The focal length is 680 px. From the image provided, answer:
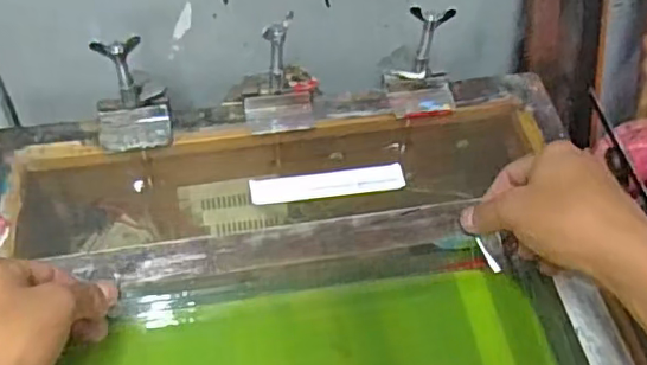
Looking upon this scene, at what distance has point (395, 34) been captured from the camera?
0.717 meters

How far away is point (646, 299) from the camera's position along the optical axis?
13.72 inches

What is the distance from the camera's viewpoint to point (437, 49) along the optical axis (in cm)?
76.0

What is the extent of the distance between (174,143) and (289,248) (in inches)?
6.74

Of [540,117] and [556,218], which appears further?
[540,117]

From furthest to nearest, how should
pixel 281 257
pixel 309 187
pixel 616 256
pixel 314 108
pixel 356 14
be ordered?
1. pixel 356 14
2. pixel 314 108
3. pixel 309 187
4. pixel 281 257
5. pixel 616 256

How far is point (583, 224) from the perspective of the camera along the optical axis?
1.261 ft

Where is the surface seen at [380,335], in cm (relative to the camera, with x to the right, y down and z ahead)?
(4.1, 10.8, 47.9)

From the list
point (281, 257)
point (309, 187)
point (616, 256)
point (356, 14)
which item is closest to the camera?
point (616, 256)

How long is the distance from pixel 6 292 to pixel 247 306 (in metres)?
0.166

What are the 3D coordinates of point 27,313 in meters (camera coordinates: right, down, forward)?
(-0.150, 0.066, 0.345)

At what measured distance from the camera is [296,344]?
470mm

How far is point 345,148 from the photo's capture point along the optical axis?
677mm

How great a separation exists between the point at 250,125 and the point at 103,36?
18.5 centimetres

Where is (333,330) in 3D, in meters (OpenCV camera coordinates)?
(0.007, 0.104, 0.478)

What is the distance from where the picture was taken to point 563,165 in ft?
1.343

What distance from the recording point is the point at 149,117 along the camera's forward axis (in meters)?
0.586

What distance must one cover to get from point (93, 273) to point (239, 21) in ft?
1.064

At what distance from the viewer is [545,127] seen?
24.12 inches

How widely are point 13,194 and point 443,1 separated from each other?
17.91 inches

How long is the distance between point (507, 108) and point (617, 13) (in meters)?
0.252

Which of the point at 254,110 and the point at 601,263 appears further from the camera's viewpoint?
the point at 254,110

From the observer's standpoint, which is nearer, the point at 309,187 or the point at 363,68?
the point at 309,187
